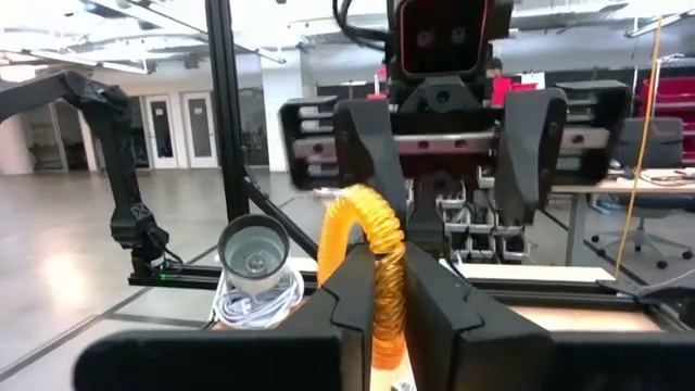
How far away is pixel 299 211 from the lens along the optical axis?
4093mm

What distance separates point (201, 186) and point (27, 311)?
10.151 feet

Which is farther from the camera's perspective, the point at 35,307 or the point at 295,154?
the point at 35,307

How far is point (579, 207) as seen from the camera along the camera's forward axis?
2.36m

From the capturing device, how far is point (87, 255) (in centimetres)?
315.0

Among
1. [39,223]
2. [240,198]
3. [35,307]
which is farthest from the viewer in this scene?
[39,223]

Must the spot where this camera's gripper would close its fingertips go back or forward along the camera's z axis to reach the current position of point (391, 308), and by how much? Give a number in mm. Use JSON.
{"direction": "back", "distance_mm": 20}

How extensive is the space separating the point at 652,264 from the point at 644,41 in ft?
10.96

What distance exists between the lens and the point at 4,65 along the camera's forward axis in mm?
4689

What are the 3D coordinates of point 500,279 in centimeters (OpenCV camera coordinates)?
(30.0, 16.5, 69.3)

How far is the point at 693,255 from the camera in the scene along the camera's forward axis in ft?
8.96

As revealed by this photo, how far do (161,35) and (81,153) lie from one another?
84.18 inches

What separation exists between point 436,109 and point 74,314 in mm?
2804

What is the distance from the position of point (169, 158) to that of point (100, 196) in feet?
3.57

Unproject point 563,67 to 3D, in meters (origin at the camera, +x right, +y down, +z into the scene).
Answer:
(2.792, -1.680, 4.528)

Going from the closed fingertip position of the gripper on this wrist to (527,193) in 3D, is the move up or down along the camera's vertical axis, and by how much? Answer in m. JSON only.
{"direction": "up", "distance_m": 0.020}

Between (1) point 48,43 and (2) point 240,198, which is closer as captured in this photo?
(2) point 240,198

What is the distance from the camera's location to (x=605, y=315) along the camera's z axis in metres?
0.58

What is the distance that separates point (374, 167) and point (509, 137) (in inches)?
2.57

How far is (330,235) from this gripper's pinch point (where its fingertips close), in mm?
19

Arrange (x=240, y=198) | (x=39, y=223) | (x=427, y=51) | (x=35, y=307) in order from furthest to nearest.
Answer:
(x=39, y=223), (x=35, y=307), (x=240, y=198), (x=427, y=51)

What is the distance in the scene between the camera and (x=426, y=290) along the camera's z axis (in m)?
0.07

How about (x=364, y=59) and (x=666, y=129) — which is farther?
(x=364, y=59)

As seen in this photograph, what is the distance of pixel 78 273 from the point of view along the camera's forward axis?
2.80 meters

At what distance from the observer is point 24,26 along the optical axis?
4.49 metres

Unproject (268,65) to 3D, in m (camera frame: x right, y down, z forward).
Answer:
(-1.194, -1.942, 5.180)

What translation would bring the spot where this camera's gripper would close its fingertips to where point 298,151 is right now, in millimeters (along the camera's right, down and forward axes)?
(-41, -46, 101)
